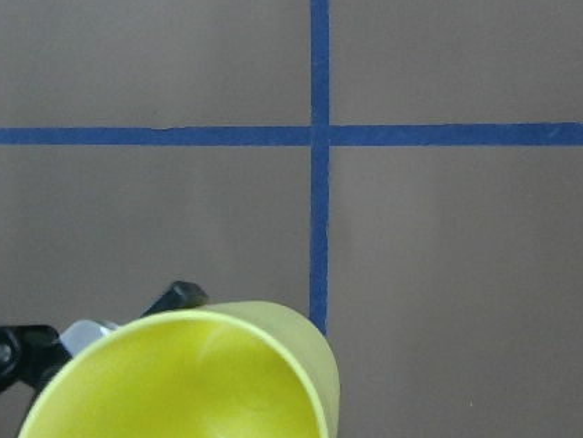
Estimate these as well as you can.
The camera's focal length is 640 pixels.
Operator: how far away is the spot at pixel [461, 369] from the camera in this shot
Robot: Approx. 30.3 centimetres.
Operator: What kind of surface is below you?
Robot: It is a flat, plain, brownish-grey surface.
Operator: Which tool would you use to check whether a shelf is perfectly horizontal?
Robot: A spirit level
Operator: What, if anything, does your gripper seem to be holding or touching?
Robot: My gripper seems to be holding a yellow cup.
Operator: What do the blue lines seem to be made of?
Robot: Blue adhesive tape
